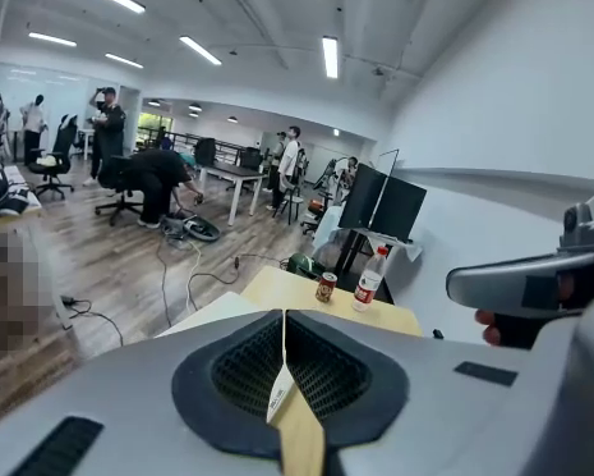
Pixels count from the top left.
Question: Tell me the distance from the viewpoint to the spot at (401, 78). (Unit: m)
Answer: approximately 2.508 m

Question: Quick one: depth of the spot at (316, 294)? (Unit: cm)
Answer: approximately 66.7 cm

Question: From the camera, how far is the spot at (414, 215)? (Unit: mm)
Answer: approximately 1493 mm

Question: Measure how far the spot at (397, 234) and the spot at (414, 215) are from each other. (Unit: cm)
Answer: approximately 21.2 cm

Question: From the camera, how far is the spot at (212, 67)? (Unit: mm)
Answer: approximately 3693 mm

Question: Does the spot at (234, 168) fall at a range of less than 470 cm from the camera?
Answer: yes

